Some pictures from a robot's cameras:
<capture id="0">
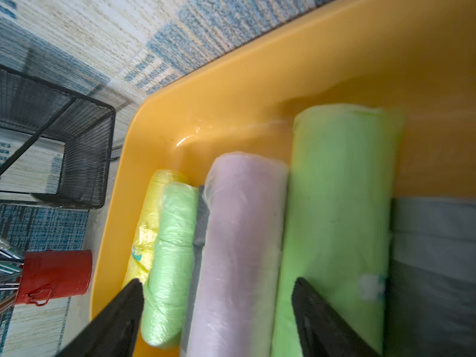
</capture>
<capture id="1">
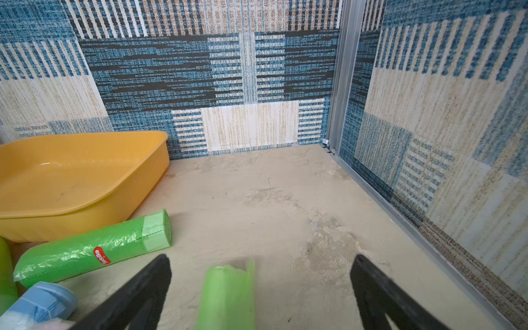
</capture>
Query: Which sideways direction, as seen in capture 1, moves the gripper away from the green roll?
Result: right
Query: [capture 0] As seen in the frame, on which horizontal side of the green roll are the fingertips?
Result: left
